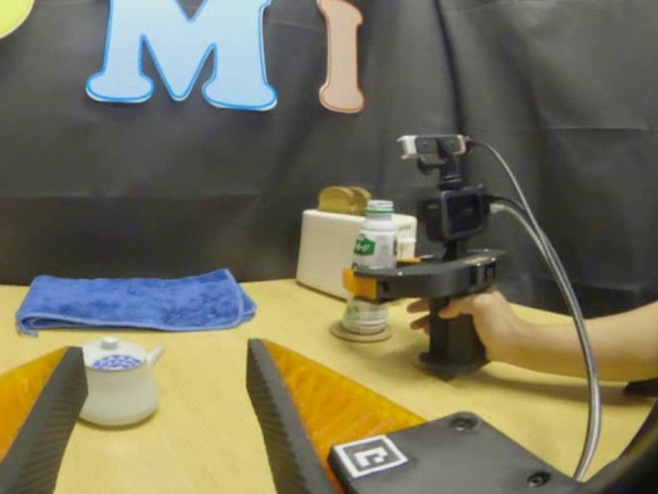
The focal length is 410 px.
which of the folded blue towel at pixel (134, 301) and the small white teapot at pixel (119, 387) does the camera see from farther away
the folded blue towel

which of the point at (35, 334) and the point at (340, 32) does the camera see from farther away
the point at (340, 32)

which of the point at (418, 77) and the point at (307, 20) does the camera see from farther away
the point at (418, 77)

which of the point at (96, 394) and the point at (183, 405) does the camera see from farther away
the point at (183, 405)

